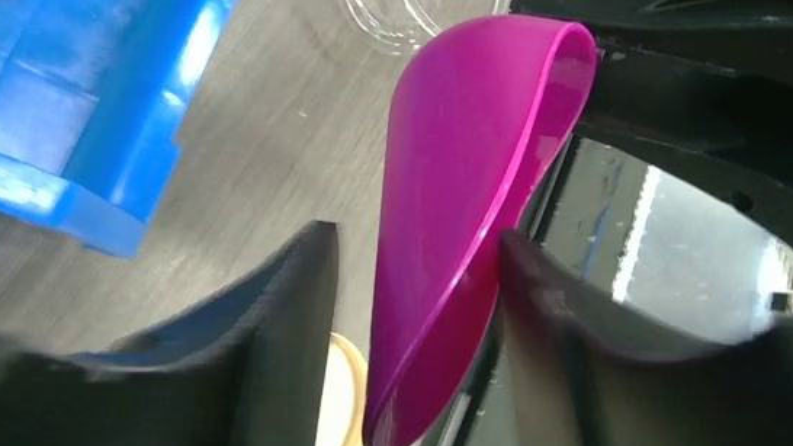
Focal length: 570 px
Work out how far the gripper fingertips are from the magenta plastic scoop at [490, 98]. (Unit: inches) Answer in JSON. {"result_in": 1.8}
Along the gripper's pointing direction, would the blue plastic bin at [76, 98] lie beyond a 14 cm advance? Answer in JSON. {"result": false}
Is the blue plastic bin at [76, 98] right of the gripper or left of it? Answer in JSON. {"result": "left"}
